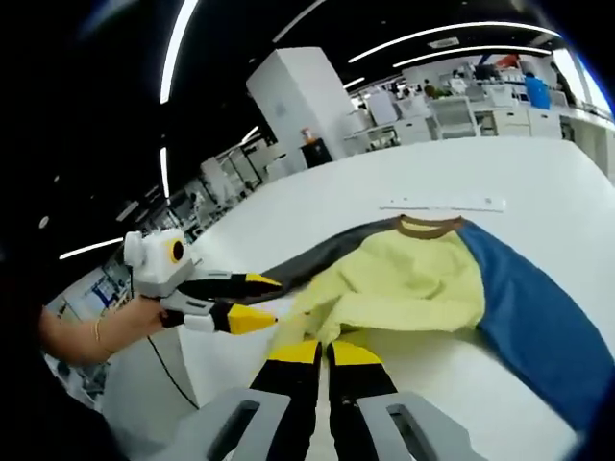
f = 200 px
I'd like the distance from the camera to pixel 417,206. 15.5 inches
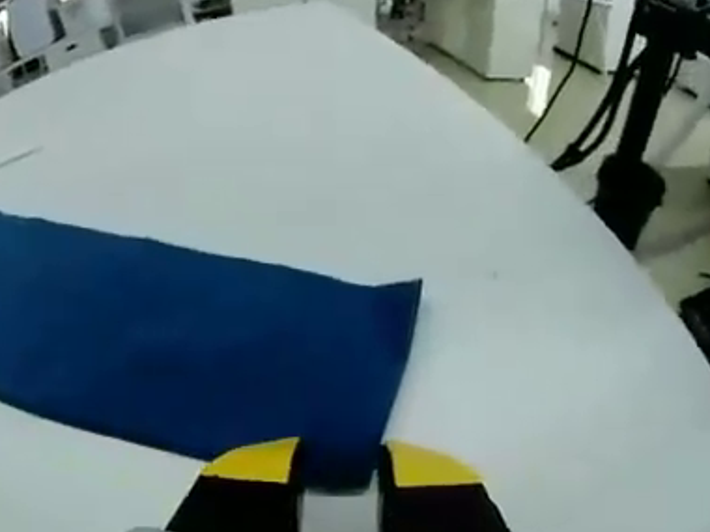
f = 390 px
I'd like the distance from the camera to pixel 361,491. 4.8 inches
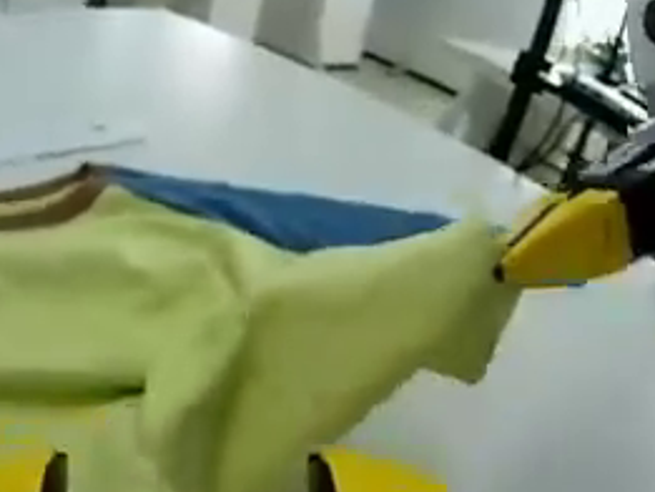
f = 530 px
I'd like the distance from the camera to pixel 317,58. 156.5 inches
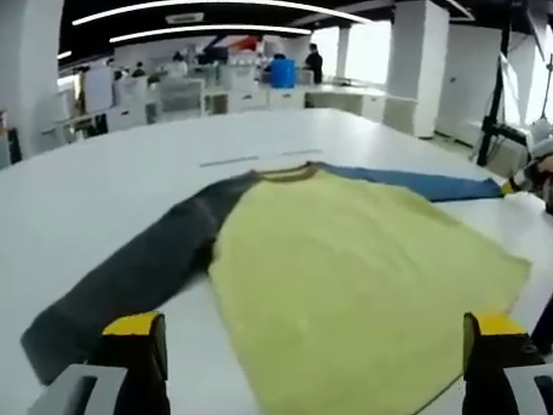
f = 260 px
I'd like the distance from the camera to pixel 454,357. 5.9 inches
